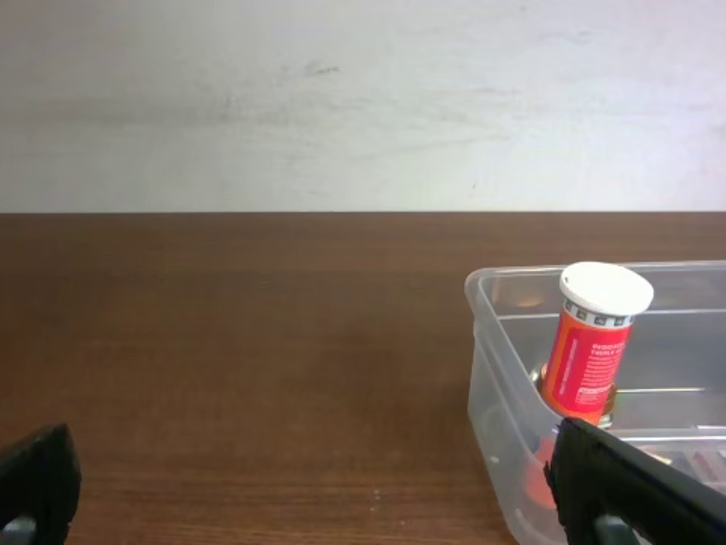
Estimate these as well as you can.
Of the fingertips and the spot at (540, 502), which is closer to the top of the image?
The fingertips are nearer the top of the image than the spot at (540, 502).
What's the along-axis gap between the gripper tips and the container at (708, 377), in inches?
About 7.8 inches, forward only.
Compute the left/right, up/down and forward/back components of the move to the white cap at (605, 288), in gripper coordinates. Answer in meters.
Go 0.118 meters right, 0.022 meters down and 0.108 meters forward.
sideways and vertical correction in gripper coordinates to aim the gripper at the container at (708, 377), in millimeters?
The sideways and vertical offset from the gripper's axis to the container at (708, 377) is 265 millimeters right and 137 millimeters down.
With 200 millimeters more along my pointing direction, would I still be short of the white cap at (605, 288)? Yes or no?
No
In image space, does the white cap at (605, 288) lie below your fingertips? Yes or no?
No.
